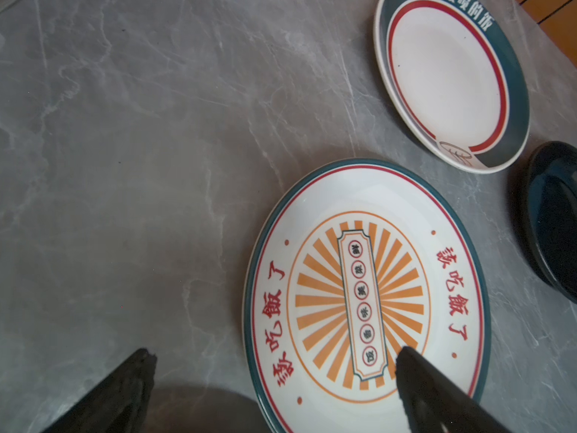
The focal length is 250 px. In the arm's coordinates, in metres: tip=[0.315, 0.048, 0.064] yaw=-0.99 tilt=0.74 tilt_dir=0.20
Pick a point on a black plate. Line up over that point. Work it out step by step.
Black plate: at (571, 215)
Where the gripper would land: (251, 342)
Gap right in the picture: about 0.341 m
Gap up in the picture: about 0.086 m
Picture right, in the arm's axes = (cos(yaw), sin(yaw)) = (cos(-0.99), sin(-0.99)) = (0.549, -0.836)
Picture up, in the arm's axes = (-sin(yaw), cos(yaw)) = (0.836, 0.549)
Move = gap right * picture right + gap up * picture up = 0.341 * (0.549, -0.836) + 0.086 * (0.836, 0.549) = (0.259, -0.238) m
Goal = tip + move = (0.315, 0.048) + (0.259, -0.238) = (0.574, -0.190) m
Distance to move = sqrt(0.259^2 + (-0.238)^2) = 0.352 m
Lined up already (within 0.02 m)? 0.352 >= 0.02, so no
